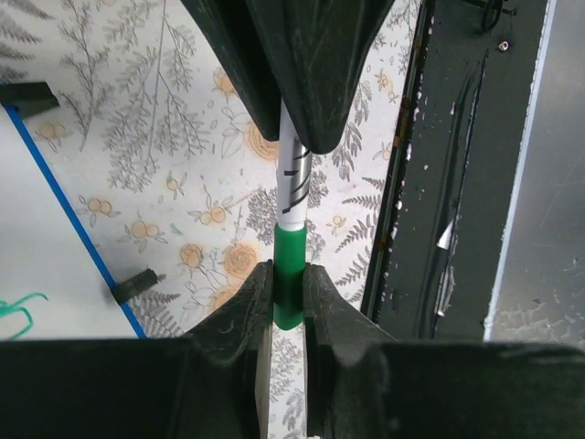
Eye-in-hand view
The distance between the lens and the spot at pixel (310, 229) is 13 in.
The direct distance between the spot at pixel (424, 330) and the spot at pixel (159, 251) works out to 10 in.
Seen from the camera, of the spot at pixel (31, 194) and the spot at pixel (335, 198) the further one is the spot at pixel (335, 198).
As the crow flies, the spot at pixel (583, 92) to the spot at pixel (335, 198) is 11 in.
Between the spot at pixel (159, 251) and the spot at pixel (424, 330), the one closer to the camera is the spot at pixel (159, 251).
